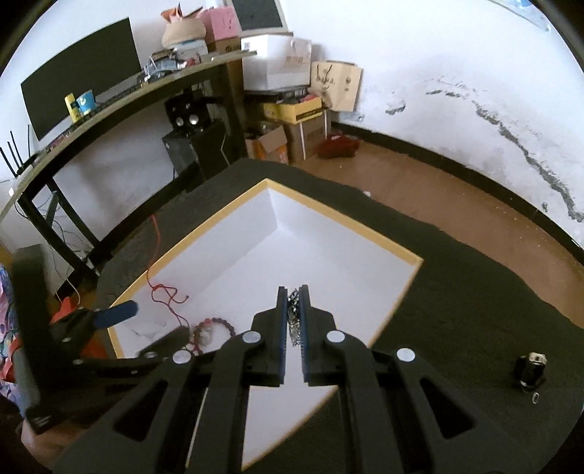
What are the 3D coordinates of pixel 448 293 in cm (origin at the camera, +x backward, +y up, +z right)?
(-28.1, -8.7, 24.2)

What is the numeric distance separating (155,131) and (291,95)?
0.796m

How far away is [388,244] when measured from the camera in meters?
0.231

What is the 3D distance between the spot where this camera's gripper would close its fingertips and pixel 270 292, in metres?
0.204

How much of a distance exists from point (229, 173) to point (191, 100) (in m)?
0.604

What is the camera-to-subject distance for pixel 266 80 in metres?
0.978

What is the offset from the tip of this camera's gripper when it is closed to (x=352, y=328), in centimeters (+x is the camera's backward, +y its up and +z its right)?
(-14.5, -8.3, 7.7)

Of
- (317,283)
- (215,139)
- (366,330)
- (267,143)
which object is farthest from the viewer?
(267,143)

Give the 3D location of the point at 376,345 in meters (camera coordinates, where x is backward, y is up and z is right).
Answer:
(-0.255, -0.140, 0.109)

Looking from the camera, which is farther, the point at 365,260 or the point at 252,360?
the point at 365,260

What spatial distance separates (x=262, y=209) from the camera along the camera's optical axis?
353mm

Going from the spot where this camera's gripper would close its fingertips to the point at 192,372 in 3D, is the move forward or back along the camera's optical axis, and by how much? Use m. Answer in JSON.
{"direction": "back", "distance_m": 0.072}

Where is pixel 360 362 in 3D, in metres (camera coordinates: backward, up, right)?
(-0.061, -0.039, 0.021)

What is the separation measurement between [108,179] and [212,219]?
1.151 metres

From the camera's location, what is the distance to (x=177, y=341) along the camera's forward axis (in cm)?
14.8

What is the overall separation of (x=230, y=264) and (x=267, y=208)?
11.1 cm

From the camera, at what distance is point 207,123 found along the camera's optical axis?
937 mm

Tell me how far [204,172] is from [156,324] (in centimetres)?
91.4

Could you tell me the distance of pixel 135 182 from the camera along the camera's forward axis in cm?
105.3

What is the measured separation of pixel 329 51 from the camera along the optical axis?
111.8 centimetres

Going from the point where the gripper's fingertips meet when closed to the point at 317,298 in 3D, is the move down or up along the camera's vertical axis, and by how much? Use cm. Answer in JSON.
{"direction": "down", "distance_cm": 4.9}

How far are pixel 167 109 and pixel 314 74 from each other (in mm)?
976

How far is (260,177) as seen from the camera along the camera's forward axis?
52.5 centimetres

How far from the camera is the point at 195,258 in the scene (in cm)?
29.4

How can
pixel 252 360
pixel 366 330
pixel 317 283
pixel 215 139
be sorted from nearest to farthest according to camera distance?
1. pixel 252 360
2. pixel 366 330
3. pixel 317 283
4. pixel 215 139

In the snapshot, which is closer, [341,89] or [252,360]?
[252,360]
